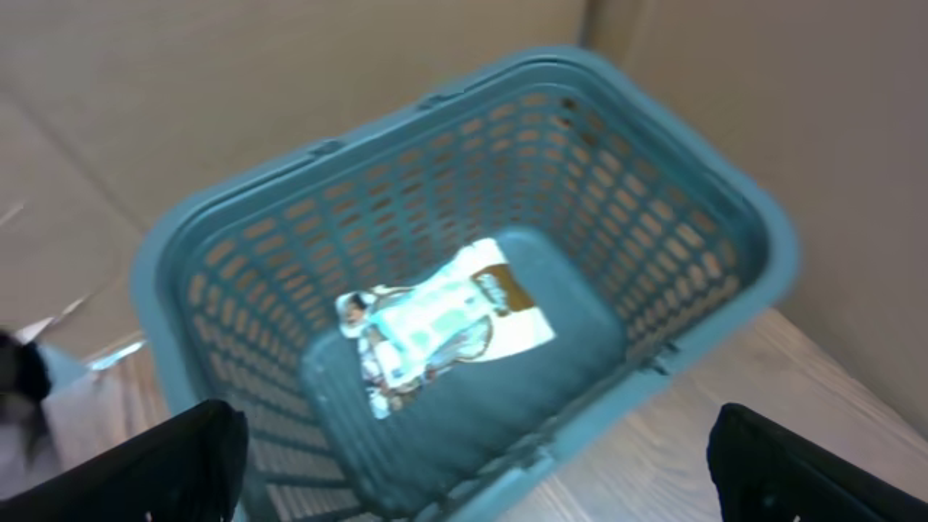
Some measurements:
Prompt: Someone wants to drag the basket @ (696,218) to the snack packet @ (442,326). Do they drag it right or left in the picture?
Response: left

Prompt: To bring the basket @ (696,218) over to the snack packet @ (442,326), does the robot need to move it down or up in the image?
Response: down

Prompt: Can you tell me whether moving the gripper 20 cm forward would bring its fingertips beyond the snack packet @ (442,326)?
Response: No.

